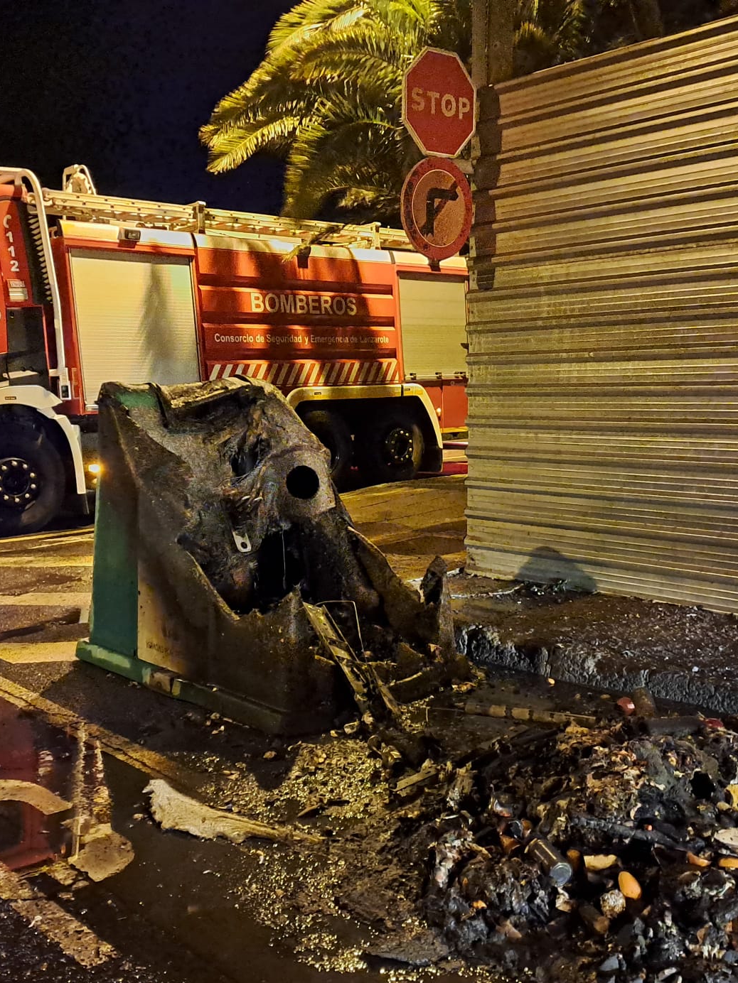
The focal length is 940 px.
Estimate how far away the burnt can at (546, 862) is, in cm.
317.6
